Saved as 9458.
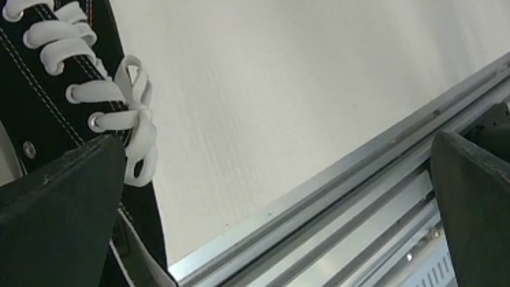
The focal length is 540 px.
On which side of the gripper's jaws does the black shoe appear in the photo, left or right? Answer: left
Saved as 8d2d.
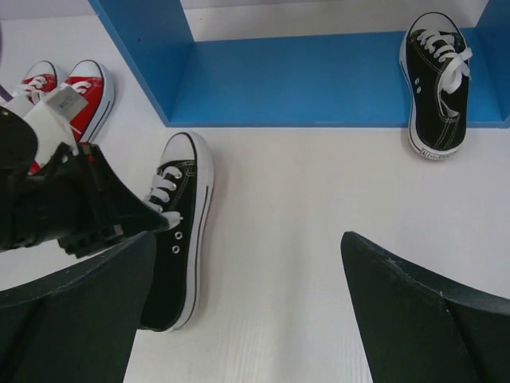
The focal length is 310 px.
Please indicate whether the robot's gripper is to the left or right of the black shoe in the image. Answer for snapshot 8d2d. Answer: left
